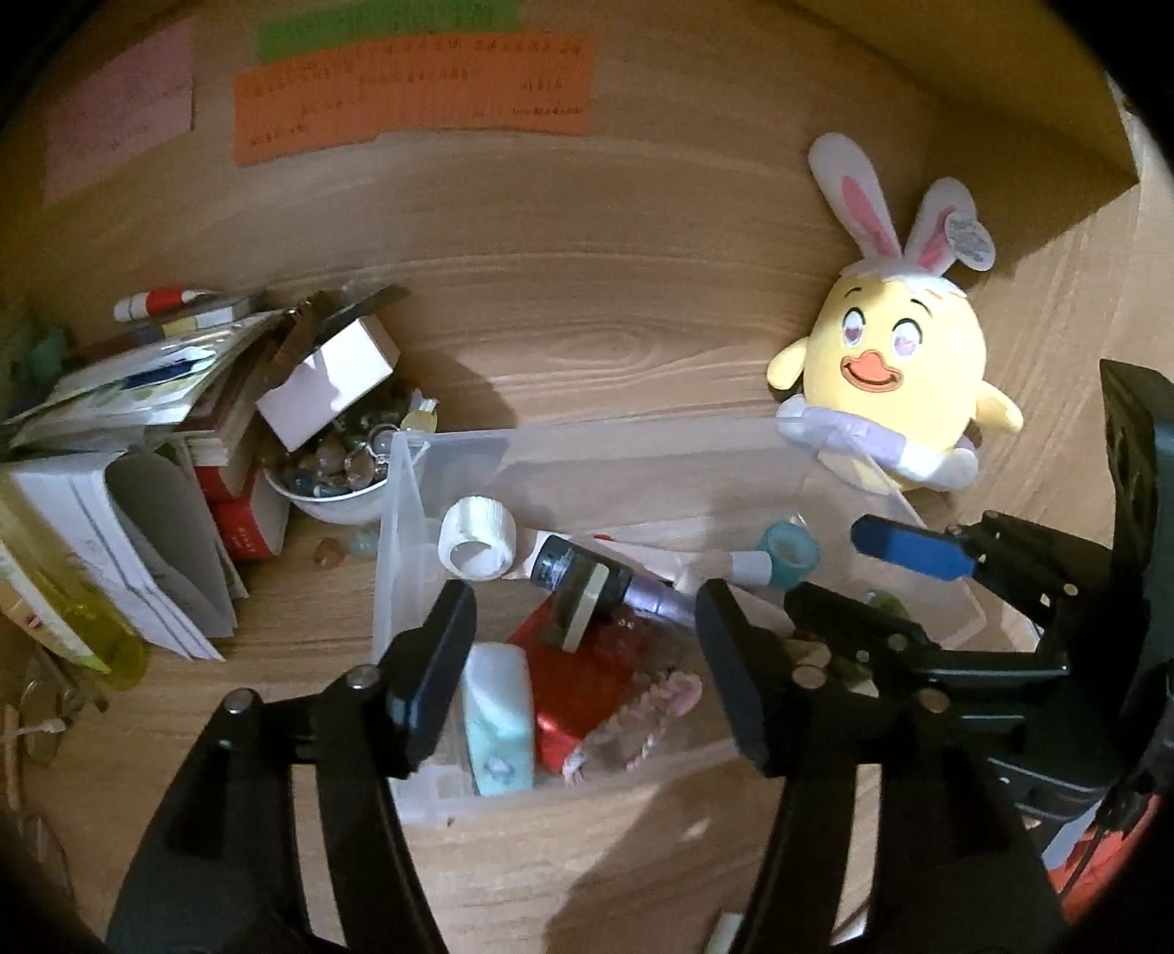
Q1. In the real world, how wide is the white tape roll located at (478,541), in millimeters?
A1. 38 millimeters

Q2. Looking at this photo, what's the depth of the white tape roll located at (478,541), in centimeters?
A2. 20.8 centimeters

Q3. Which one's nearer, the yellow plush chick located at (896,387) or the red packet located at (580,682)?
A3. The red packet

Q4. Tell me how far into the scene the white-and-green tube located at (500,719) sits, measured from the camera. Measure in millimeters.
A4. 141 millimeters

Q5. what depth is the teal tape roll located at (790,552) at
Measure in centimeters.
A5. 24.3 centimeters

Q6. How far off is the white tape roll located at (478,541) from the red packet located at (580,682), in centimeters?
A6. 8.2 centimeters

